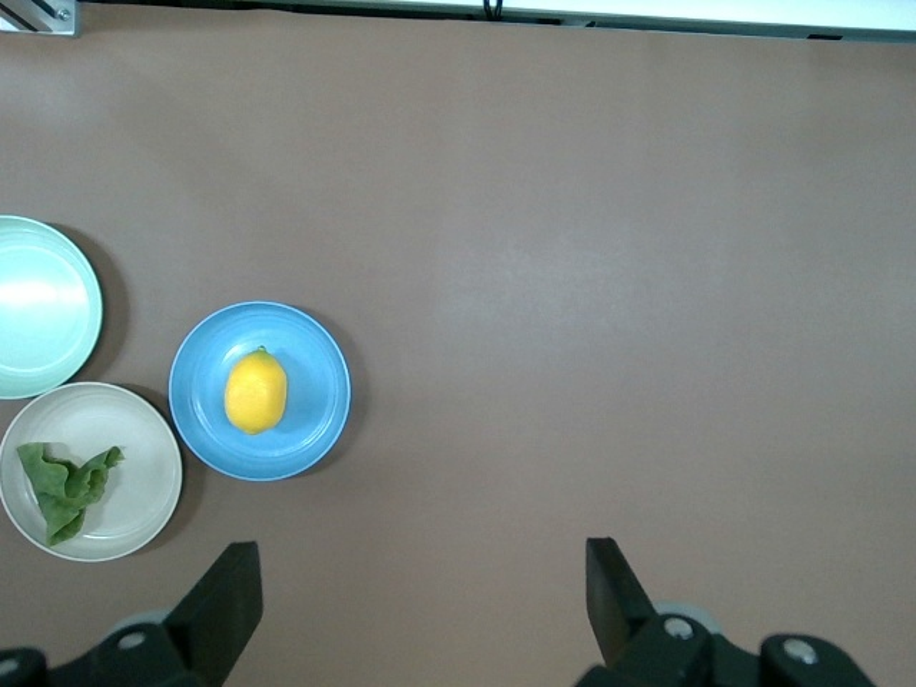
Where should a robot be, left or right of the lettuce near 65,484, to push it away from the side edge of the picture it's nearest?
Left
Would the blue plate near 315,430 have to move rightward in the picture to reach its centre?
Yes
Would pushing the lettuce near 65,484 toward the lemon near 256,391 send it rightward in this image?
Yes
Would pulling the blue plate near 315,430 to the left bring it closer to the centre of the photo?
No
